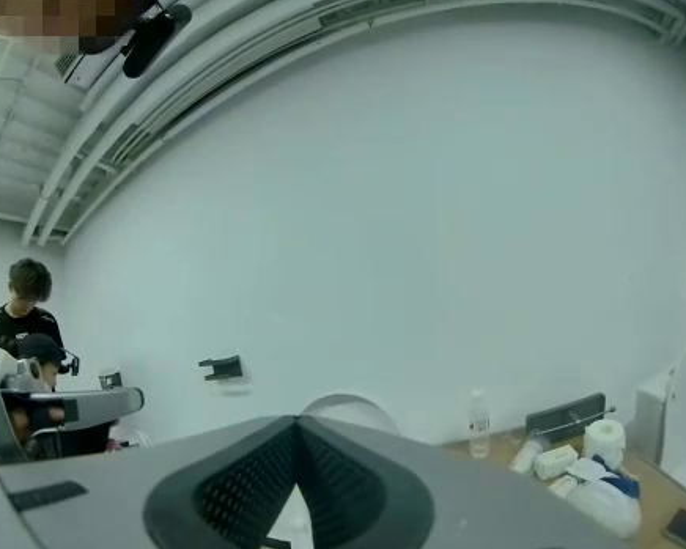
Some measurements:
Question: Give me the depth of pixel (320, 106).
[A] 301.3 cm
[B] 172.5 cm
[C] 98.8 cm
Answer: C

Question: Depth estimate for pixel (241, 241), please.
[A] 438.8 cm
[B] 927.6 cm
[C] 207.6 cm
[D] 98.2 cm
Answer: D

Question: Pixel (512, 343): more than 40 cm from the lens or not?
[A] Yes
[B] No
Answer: A

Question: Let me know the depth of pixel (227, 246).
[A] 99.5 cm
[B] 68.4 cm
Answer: A

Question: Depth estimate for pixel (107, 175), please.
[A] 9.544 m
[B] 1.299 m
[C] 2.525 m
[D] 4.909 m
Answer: B

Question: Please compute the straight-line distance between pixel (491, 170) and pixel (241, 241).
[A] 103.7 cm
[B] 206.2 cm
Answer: A

